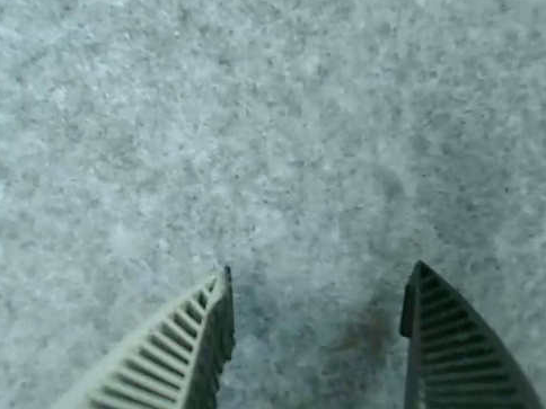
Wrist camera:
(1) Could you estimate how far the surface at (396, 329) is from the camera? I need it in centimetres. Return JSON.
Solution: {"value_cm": 12.1}
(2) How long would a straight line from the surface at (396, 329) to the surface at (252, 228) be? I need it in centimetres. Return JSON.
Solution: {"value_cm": 4.3}
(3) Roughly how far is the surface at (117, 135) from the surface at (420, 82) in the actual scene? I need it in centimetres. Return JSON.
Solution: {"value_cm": 6.8}
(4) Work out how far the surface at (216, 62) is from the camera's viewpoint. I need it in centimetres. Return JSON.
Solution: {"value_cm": 10.9}
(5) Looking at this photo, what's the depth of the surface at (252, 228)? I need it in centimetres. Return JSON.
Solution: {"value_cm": 11.4}
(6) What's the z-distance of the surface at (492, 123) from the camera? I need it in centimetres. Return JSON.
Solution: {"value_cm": 11.9}
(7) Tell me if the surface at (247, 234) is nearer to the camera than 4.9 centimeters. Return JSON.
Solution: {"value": false}
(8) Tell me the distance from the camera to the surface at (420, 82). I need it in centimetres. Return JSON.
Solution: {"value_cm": 11.6}
